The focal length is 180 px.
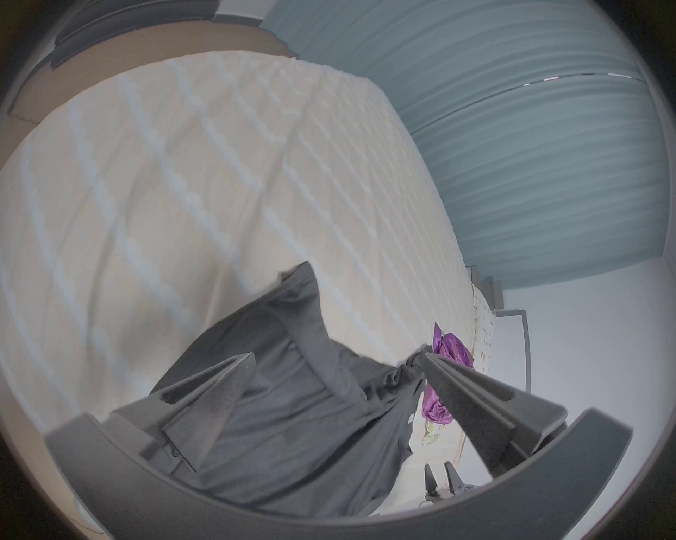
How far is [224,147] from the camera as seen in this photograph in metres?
0.175

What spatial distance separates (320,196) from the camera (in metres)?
0.275

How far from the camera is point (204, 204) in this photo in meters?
0.158

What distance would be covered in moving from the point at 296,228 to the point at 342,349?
18.0 centimetres

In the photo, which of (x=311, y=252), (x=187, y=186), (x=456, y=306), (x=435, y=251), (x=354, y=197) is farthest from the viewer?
(x=456, y=306)

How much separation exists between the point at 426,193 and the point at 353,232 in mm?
642

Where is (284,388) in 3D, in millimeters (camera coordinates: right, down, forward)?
(-60, 135, 181)

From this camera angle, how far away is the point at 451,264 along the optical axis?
834 mm

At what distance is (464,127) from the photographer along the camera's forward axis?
0.845m

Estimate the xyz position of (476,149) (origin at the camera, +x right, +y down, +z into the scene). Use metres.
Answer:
(0.940, -0.813, 0.899)

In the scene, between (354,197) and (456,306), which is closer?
(354,197)

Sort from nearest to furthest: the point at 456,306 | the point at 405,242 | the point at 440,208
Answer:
the point at 405,242 → the point at 456,306 → the point at 440,208

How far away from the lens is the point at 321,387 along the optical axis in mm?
212

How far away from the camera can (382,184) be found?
0.432 metres

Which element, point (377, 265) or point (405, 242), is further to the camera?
point (405, 242)

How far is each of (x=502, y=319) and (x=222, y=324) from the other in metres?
1.970

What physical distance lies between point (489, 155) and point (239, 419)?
5.356 ft

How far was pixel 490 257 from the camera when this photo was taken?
138.3 centimetres

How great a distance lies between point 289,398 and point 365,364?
13.6cm

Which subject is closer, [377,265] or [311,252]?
[311,252]

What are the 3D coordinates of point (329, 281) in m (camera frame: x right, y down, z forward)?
(-0.011, 0.017, 0.260)

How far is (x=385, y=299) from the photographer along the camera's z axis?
0.351 m

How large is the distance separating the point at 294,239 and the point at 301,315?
9.7 centimetres
